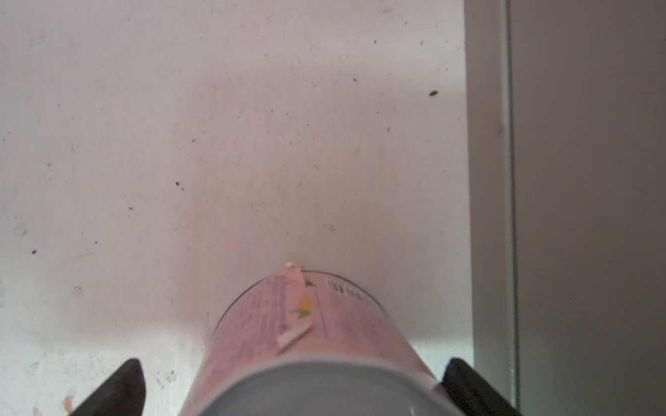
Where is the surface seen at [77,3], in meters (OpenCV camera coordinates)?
(-0.093, -0.070, 0.108)

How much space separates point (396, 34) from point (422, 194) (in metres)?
0.056

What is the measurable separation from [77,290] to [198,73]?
88mm

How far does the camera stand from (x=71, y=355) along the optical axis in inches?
4.60

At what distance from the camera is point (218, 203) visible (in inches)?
4.77

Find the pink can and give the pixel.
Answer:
[313, 395]

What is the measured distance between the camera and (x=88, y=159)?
11.3cm

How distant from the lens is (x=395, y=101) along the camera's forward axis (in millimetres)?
128

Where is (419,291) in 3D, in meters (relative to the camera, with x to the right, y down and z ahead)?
(0.031, 0.029, 0.134)

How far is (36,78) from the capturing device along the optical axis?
0.108m

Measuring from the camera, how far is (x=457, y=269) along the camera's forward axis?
0.443ft

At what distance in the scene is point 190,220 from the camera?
0.393 feet

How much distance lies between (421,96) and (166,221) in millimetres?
105

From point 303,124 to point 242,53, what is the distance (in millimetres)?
33

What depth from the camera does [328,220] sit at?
0.418ft
